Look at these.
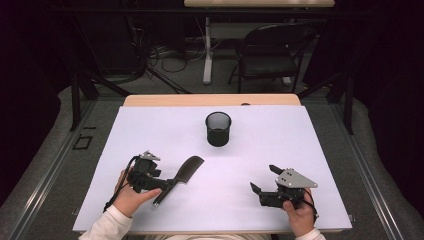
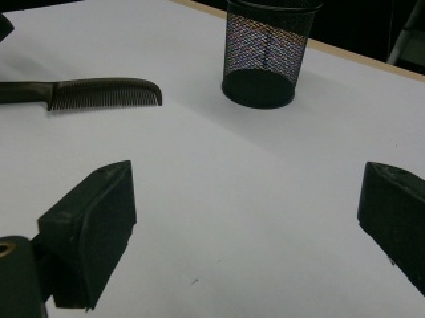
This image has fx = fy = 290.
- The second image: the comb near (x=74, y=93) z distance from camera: 293 millimetres
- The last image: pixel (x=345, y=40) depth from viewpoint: 1526 millimetres
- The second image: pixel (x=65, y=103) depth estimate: 283 millimetres
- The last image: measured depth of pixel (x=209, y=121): 279 millimetres
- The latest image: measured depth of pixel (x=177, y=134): 262 millimetres
